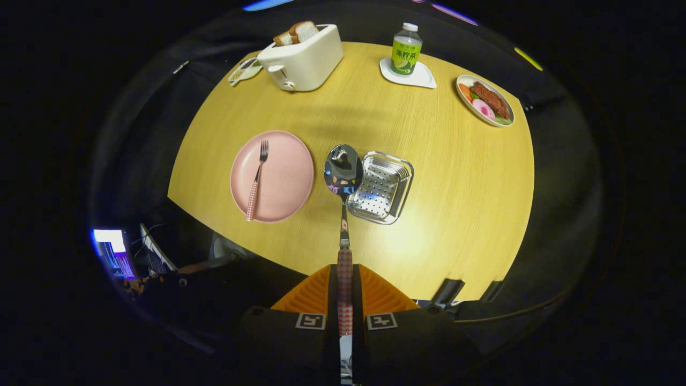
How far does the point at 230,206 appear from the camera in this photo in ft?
1.203

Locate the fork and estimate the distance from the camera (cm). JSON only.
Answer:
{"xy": [254, 186], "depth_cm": 34.3}

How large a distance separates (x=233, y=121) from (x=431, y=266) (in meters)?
0.655

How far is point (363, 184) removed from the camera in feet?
1.053

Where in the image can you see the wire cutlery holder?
(381,187)

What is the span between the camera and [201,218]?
37.7cm

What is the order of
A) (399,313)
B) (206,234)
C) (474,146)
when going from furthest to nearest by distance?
(206,234) > (474,146) > (399,313)

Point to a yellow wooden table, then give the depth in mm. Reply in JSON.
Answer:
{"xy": [455, 177], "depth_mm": 310}

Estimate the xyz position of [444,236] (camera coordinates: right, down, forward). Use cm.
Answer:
(19.6, 8.3, 30.8)

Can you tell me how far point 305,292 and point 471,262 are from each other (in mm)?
379

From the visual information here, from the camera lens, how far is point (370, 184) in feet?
1.049

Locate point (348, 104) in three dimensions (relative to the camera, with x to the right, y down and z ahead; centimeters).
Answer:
(0.2, -25.0, 34.4)

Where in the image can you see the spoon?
(343, 177)

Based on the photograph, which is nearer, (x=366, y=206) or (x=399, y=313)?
(x=399, y=313)

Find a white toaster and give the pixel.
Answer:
[303,59]

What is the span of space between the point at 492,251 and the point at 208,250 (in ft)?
5.584

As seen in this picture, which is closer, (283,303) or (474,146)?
(283,303)

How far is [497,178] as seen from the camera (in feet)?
0.969

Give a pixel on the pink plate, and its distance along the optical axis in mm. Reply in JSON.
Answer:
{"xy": [289, 183], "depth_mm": 346}

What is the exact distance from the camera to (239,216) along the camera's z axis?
363mm

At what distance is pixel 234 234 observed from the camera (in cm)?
36.3

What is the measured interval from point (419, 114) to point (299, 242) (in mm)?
410

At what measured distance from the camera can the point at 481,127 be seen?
301mm
